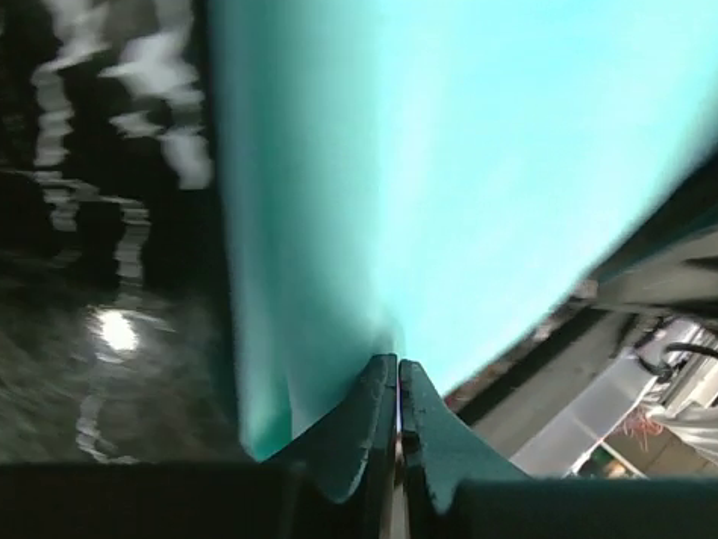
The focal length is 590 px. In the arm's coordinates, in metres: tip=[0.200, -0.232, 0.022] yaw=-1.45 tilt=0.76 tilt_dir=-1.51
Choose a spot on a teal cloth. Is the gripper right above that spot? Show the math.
Teal cloth: pixel (458, 109)
Going straight down, the gripper lands at: (359, 338)
Gap right in the image ≈ 0.032 m
Gap up in the image ≈ 0.055 m
Image right, in the arm's axes = (cos(yaw), sin(yaw)) = (cos(-1.45), sin(-1.45)) = (0.121, -0.993)
Image up, in the arm's axes = (-sin(yaw), cos(yaw)) = (0.993, 0.121)
Move = gap right · image right + gap up · image up = 0.032 · (0.121, -0.993) + 0.055 · (0.993, 0.121) = (0.058, -0.025) m
New position = tip + move = (0.200, -0.232) + (0.058, -0.025) = (0.258, -0.257) m
Length of the move = √(0.058² + (-0.025)²) = 0.063 m
Lined up (within 0.02 m)? 0.063 ≥ 0.02, so no
